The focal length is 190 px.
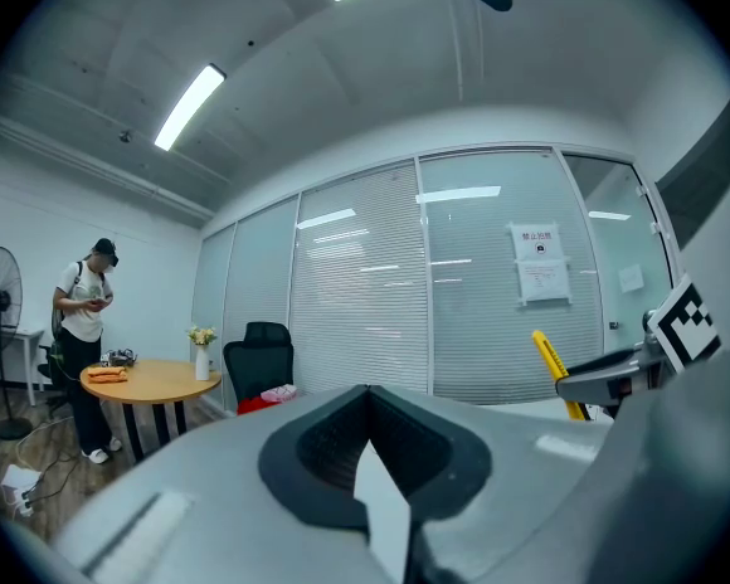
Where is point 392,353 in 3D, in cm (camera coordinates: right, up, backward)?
(16.2, -36.6, -109.9)

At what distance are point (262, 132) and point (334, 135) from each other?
3.779 feet

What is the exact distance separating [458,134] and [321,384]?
7.008 ft

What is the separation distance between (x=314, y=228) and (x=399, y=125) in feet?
3.921

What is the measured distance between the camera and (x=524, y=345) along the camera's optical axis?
835 mm

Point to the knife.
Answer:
(555, 368)

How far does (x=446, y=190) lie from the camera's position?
3.676 ft

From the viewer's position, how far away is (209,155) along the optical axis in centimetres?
201.9

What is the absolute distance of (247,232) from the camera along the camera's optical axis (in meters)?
1.877

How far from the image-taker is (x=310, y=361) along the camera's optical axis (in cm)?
130.4

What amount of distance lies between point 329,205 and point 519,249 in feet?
4.555

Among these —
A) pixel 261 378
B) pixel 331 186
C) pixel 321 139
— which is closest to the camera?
pixel 261 378

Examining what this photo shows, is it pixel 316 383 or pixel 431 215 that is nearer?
pixel 431 215

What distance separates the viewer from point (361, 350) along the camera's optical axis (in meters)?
1.171

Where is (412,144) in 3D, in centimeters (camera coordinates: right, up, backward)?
(37.2, 117.5, -126.0)

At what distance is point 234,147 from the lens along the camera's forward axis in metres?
2.002

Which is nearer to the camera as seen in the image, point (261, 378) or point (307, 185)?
point (261, 378)

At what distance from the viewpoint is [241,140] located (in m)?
1.917
